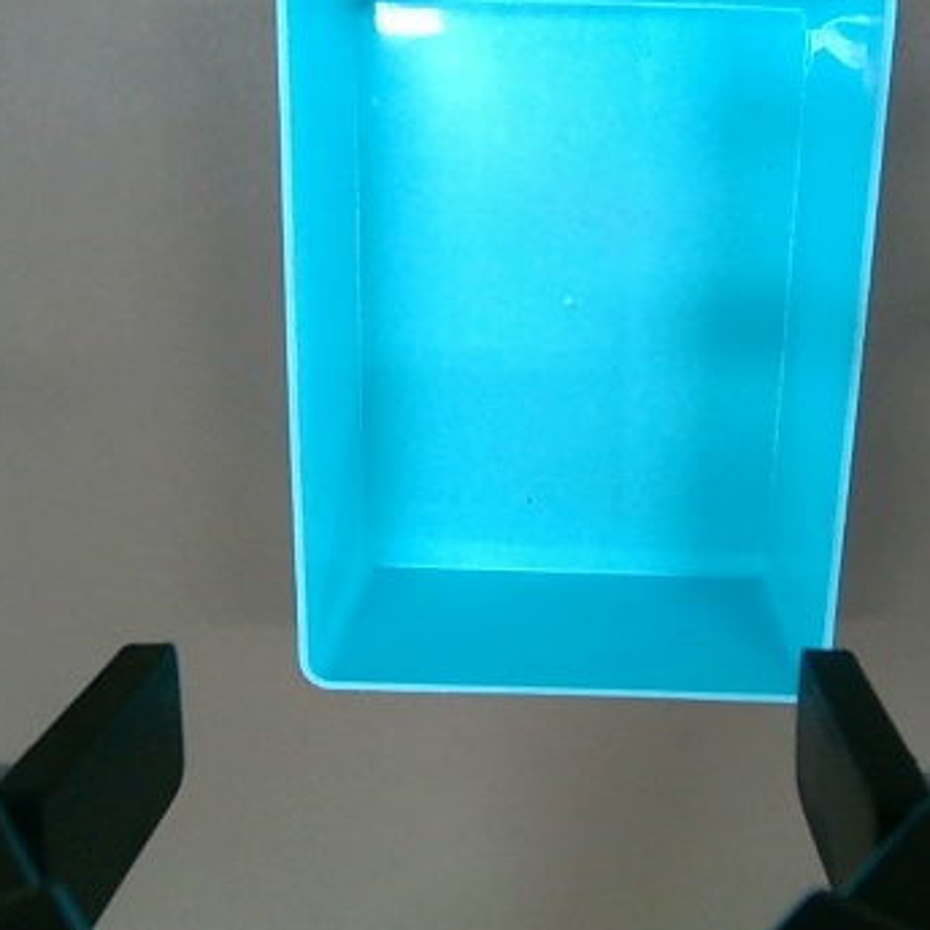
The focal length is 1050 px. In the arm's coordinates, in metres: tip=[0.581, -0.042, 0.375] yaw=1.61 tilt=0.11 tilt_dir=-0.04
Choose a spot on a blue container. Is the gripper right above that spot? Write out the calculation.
Blue container: pixel (579, 190)
Where the gripper would land: (540, 284)
Error right in the image ≈ 0.021 m
Error up in the image ≈ 0.047 m
Image right, in the arm's axes = (cos(yaw), sin(yaw)) = (cos(1.61), sin(1.61)) = (-0.039, 0.999)
Image up, in the arm's axes = (-sin(yaw), cos(yaw)) = (-0.999, -0.039)
Move = error right × image right + error up × image up = 0.021 × (-0.039, 0.999) + 0.047 × (-0.999, -0.039) = (-0.048, 0.019) m
Goal = tip + move = (0.581, -0.042) + (-0.048, 0.019) = (0.533, -0.023) m
Distance to move = √((-0.048)² + 0.019²) = 0.052 m
Lined up (within 0.02 m)? 0.052 ≥ 0.02, so no
